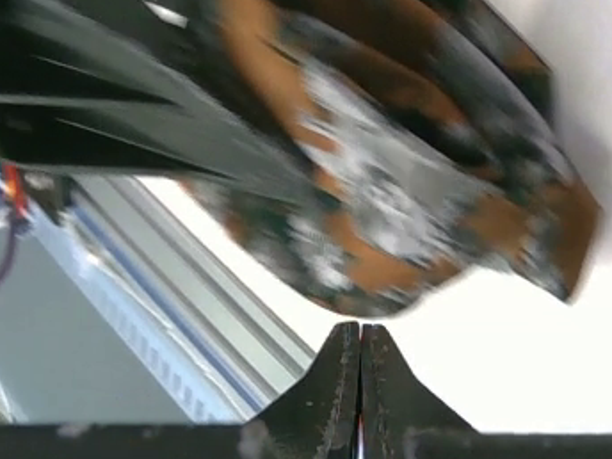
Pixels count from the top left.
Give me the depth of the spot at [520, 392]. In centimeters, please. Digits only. 23.1
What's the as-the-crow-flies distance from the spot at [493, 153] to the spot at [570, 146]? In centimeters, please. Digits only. 3.7
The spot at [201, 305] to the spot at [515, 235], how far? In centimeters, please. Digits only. 23.2
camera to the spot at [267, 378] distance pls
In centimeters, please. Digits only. 34.8
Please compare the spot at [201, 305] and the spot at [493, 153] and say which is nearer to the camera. spot at [493, 153]
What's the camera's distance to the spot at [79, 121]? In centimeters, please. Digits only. 17.1
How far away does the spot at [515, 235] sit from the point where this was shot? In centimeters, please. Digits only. 15.5
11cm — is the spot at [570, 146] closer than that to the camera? no
